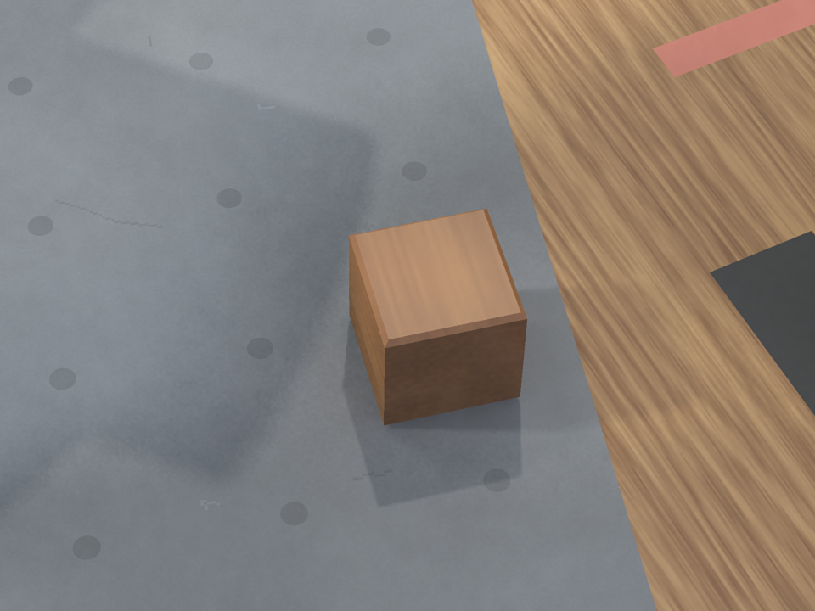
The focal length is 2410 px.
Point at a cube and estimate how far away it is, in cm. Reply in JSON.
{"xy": [436, 316], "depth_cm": 56.6}
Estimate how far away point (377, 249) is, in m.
0.578
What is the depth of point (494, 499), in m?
0.577
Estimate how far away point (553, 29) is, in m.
0.671
